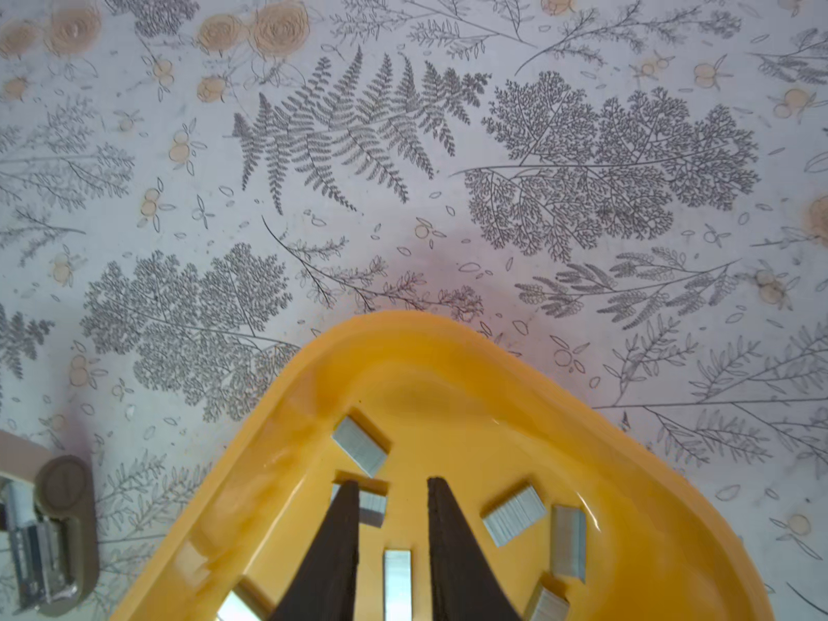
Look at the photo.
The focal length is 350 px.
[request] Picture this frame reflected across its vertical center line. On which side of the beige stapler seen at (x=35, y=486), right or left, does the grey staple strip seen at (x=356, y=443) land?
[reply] Left
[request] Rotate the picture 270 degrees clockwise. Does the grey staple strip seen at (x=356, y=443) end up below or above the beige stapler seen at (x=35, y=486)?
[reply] Above
